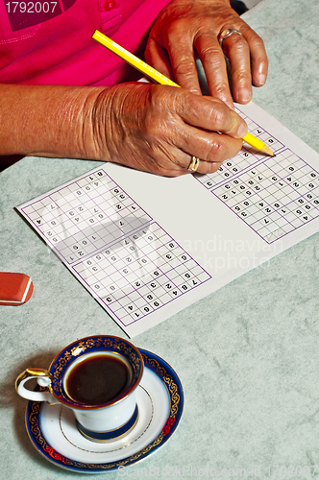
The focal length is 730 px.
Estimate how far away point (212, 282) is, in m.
0.610
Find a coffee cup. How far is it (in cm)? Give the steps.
Position in the image: (92, 385)
Edge pixels: (23, 372), (134, 394)
Size in pixels = √((134 − 23)² + (394 − 372)²) = 113 px
Physical size ≈ 7.9 cm
Depth = focal length × physical size ÷ size in pixels = 730 × 7.9 ÷ 113 = 51.0 cm
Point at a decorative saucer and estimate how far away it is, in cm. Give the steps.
Position in the image: (124, 448)
Edge pixels: (37, 450), (182, 398)
Size in pixels = √((182 − 37)² + (450 − 398)²) = 154 px
Physical size ≈ 10.8 cm
Depth = focal length × physical size ÷ size in pixels = 730 × 10.8 ÷ 154 = 51.2 cm
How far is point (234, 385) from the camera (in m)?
0.553
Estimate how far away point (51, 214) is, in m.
0.665
